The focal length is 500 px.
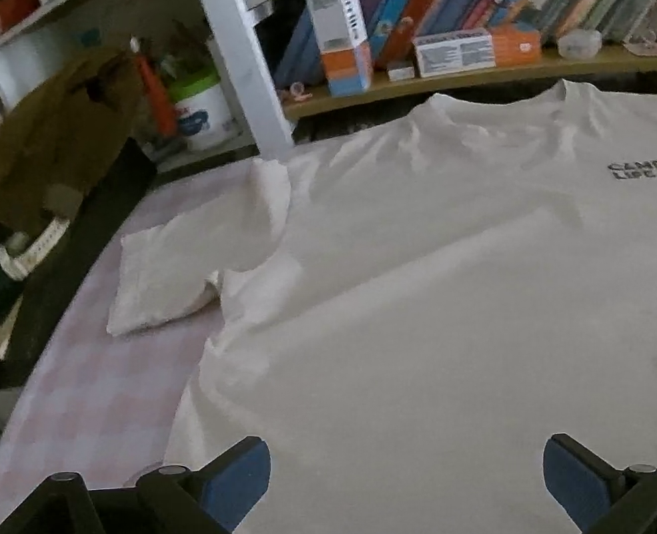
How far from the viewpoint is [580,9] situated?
50.6 cm

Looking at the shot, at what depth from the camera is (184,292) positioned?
40.7cm

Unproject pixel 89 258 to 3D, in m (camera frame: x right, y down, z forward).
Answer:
(-0.271, -0.015, 0.518)

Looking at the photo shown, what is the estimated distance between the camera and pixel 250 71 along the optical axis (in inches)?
21.05

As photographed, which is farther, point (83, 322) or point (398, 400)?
point (83, 322)

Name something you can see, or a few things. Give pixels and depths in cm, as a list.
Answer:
- bench [94, 396]: 34.6 cm
- white T-shirt [507, 276]: 30.3 cm
- small green logo [651, 171]: 34.8 cm

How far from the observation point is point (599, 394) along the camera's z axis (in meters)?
0.217

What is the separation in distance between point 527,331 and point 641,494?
199 mm

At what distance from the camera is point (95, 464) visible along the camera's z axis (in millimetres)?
293

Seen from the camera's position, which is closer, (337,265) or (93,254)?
(337,265)

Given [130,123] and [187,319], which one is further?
[130,123]

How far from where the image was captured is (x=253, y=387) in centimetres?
29.6

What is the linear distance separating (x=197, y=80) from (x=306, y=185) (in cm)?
27.1

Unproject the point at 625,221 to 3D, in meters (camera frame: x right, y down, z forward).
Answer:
(0.209, -0.038, 0.309)

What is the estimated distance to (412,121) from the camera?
0.521 meters

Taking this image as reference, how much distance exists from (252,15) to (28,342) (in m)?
0.418

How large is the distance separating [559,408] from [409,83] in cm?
42.9

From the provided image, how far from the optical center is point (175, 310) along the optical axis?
0.376m
